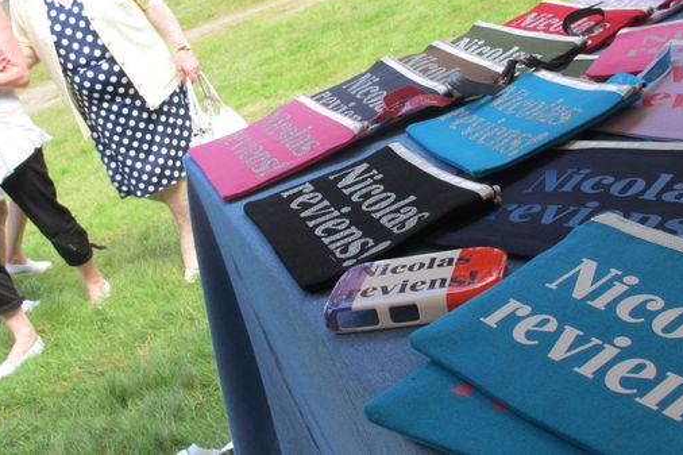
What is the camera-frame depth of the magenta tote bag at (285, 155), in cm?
175.8
